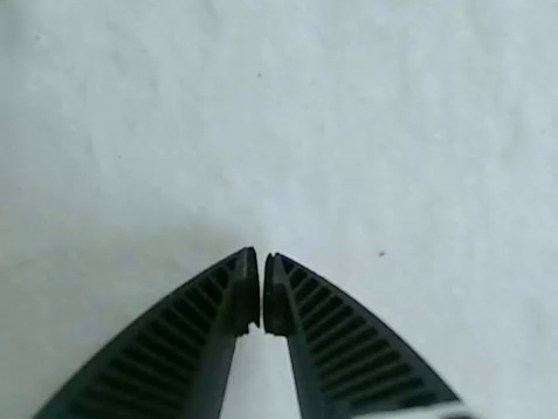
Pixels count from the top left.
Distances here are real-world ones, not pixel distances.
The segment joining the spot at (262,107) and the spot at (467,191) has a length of 6.8 centimetres.
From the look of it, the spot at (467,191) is 16.0 centimetres from the camera.
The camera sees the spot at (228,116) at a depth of 14.8 centimetres.
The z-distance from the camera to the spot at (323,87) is 15.2 centimetres.
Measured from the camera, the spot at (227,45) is 14.8 centimetres away.
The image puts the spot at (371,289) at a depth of 15.4 centimetres.
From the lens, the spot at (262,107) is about 14.9 centimetres away.
